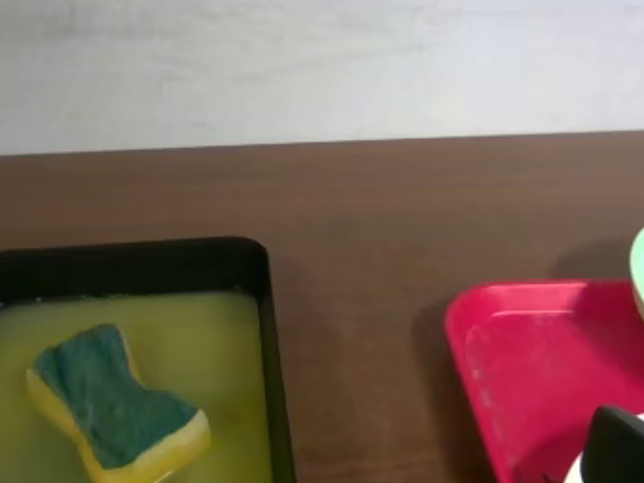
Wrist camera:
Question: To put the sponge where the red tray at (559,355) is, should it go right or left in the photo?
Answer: right

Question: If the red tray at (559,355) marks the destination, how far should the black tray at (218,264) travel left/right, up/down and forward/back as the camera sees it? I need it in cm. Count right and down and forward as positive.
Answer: [19.9, 4.9, -4.5]

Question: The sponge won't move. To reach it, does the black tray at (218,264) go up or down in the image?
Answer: down

